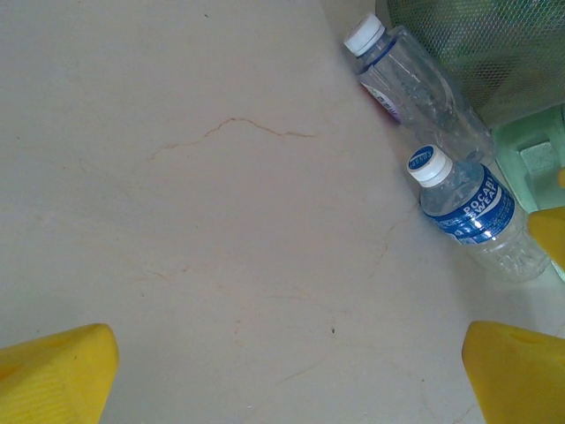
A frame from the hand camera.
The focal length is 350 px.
Query: Looking at this photo, what's the depth of point 95,286, in metres? Roughly is fine. Tell me briefly.
Result: I'd estimate 0.16 metres.
Query: How far off is point 235,154 from whoever took this picture, in metres? Roughly is fine. Tell me briefly.
Result: Around 0.22 metres.
Query: Identify whichever of point 110,130 and point 412,277 lies farther from the camera. Tell me briefly.
Result: That would be point 412,277.
